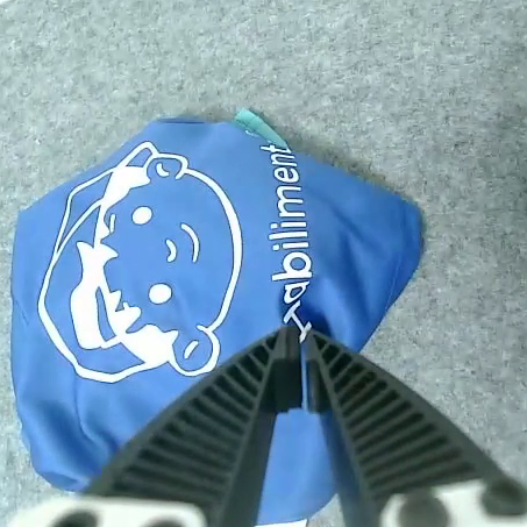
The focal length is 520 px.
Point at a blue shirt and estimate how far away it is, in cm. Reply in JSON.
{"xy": [193, 263], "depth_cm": 26.9}
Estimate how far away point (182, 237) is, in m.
0.272
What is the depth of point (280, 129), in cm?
34.5
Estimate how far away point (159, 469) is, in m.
0.084
